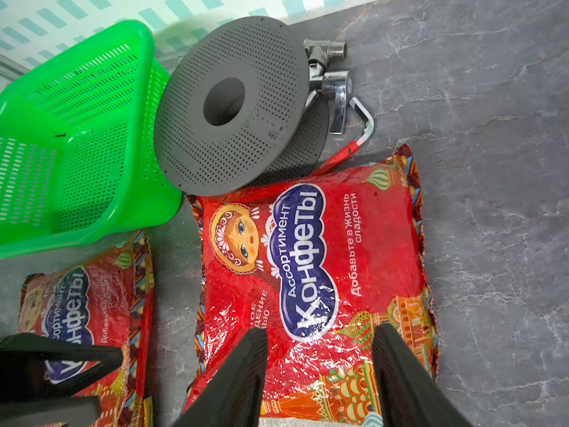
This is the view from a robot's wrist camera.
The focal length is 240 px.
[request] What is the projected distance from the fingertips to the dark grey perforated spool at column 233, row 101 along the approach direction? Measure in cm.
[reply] 25.0 cm
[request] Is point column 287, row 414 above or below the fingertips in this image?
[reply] Below
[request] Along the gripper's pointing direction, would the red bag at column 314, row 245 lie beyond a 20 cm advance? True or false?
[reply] False
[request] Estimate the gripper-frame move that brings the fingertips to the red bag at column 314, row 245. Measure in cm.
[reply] 0.6 cm left / 2.8 cm down / 10.6 cm forward
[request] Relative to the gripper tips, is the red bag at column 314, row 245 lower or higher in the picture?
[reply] Higher
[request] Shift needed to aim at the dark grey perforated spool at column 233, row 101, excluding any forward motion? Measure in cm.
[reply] 10.7 cm left / 6.7 cm up
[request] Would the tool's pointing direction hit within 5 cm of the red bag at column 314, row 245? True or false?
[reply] True
